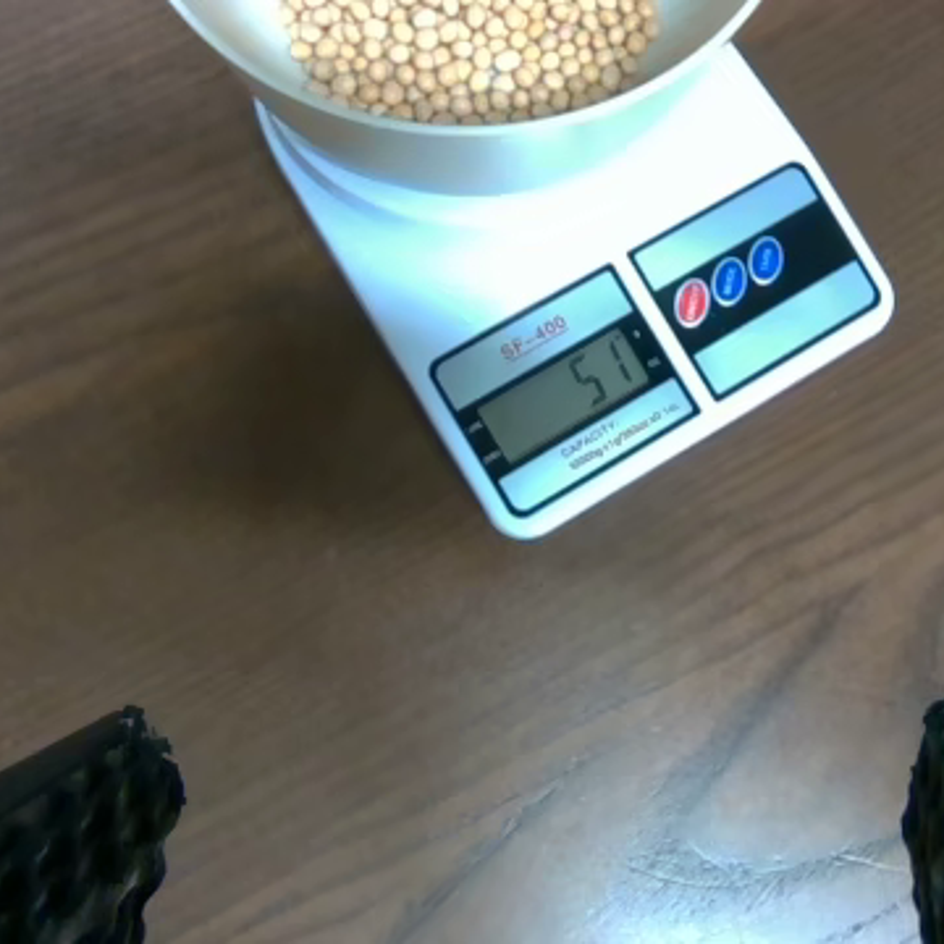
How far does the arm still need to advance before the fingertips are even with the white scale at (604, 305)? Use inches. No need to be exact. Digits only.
8
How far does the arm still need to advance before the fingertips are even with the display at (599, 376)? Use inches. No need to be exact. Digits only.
7
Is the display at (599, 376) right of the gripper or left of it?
right
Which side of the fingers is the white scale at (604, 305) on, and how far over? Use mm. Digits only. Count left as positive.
-17
